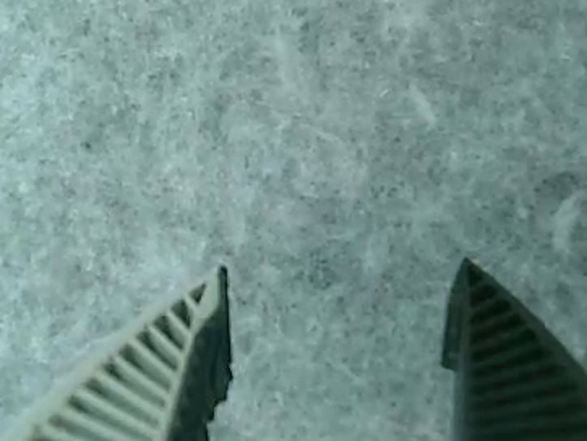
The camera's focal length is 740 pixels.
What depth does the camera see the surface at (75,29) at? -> The depth is 16.0 cm.
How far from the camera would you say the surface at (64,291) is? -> Roughly 15.6 cm.
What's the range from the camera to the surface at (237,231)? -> The camera is 15.6 cm from the surface at (237,231).
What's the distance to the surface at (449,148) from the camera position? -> It's 15.4 cm away.
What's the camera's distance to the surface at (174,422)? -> Roughly 9.4 cm from the viewpoint.
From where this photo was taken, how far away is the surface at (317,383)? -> About 15.3 cm from the camera.
